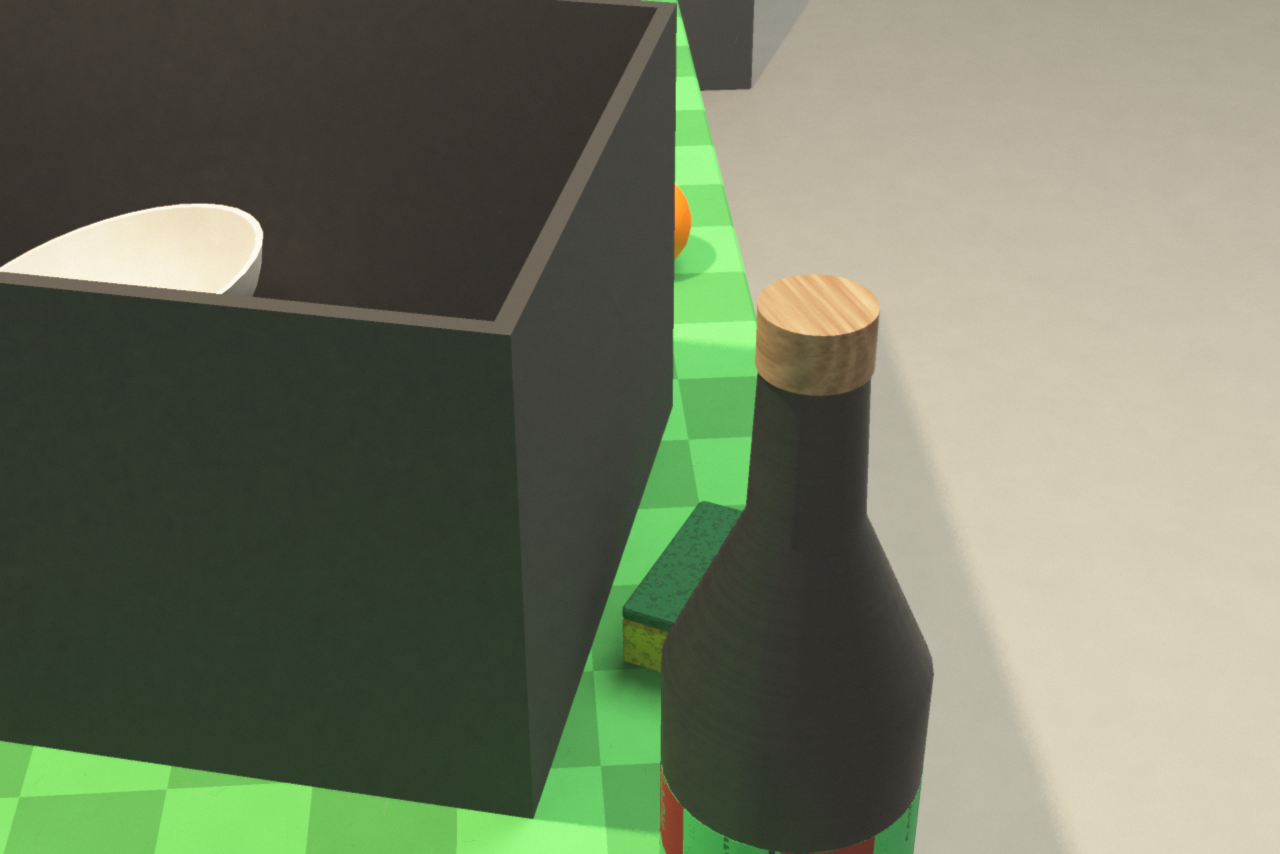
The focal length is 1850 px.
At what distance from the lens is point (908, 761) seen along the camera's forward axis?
505mm

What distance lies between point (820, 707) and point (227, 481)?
10.45 inches

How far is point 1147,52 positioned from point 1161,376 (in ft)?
3.454

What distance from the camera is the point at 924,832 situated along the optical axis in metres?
1.646

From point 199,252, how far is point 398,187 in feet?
0.379

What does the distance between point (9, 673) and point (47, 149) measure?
1.063ft

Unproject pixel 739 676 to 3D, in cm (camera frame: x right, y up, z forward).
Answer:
(2.6, -6.6, 48.6)

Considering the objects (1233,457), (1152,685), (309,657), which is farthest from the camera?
(1233,457)

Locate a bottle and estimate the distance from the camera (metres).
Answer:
[799, 620], 0.478 metres

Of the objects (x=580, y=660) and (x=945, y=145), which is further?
(x=945, y=145)

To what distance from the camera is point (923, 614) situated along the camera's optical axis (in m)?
1.897

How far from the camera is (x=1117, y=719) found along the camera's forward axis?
176.7 centimetres

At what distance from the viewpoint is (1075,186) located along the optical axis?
8.897ft

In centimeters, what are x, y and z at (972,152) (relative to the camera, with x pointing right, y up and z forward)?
(50.6, 41.8, 280.8)

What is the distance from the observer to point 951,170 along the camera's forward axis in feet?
9.044

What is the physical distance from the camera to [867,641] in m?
0.484

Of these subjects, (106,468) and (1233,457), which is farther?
(1233,457)

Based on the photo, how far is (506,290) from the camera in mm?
936
